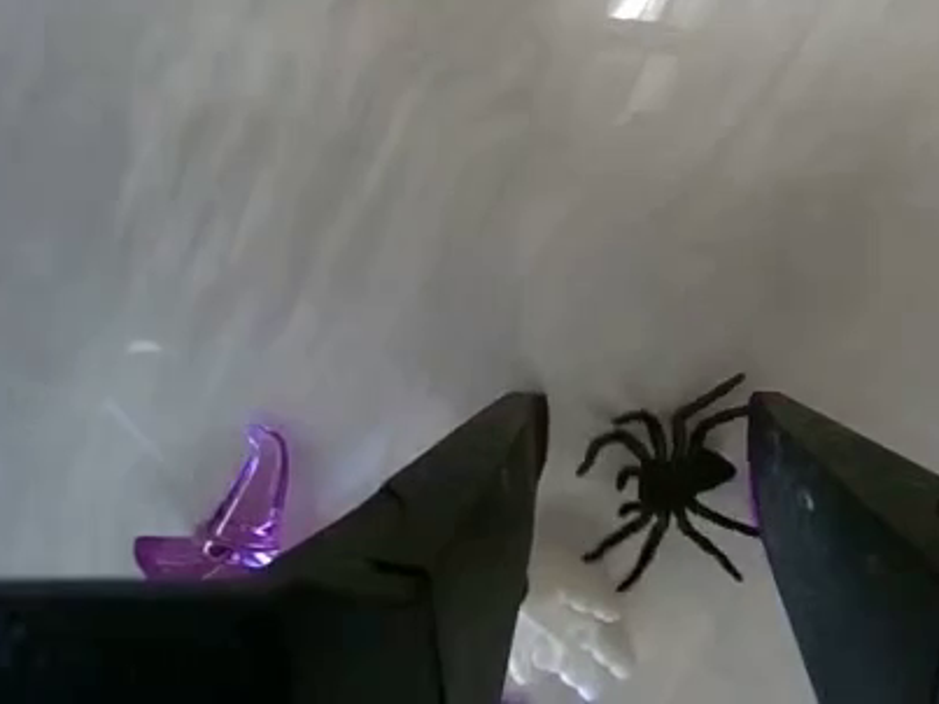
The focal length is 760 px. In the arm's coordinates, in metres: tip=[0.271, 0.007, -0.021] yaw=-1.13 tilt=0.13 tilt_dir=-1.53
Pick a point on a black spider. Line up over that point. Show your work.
Black spider: at (683, 469)
Spot straight below the gripper: (642, 423)
Offset right in the image ≈ 0.004 m
Offset up in the image ≈ -0.001 m
Image right, in the arm's axes = (cos(yaw), sin(yaw)) = (cos(-1.13), sin(-1.13)) = (0.427, -0.904)
Image up, in the arm's axes = (-sin(yaw), cos(yaw)) = (0.904, 0.427)
Move = offset right * image right + offset up * image up = 0.004 * (0.427, -0.904) + (-0.001) * (0.904, 0.427) = (0.001, -0.004) m
Goal = tip + move = (0.271, 0.007) + (0.001, -0.004) = (0.272, 0.003) m
Length of the move = sqrt(0.001^2 + (-0.004)^2) = 0.004 m
Lined up before moving (within 0.02 m)? 0.004 < 0.02, so yes
